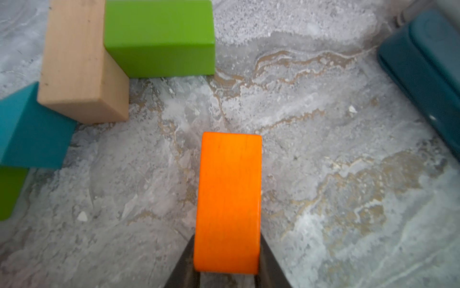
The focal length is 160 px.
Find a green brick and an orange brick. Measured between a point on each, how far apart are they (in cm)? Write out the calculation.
Green brick: pixel (158, 34), depth ≈ 8.7 cm
Orange brick: pixel (229, 201), depth ≈ 7.7 cm
Gap across the image ≈ 9.0 cm
Depth gap = 8.7 − 7.7 = 1.0 cm
Distance = √(gap across the image² + depth gap²) = √(9.0² + 1.0²) = 9.1 cm
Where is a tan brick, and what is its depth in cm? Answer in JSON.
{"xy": [77, 59], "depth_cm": 8.1}
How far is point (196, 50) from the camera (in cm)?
9.3
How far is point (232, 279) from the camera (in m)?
0.097
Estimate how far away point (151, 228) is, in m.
0.097
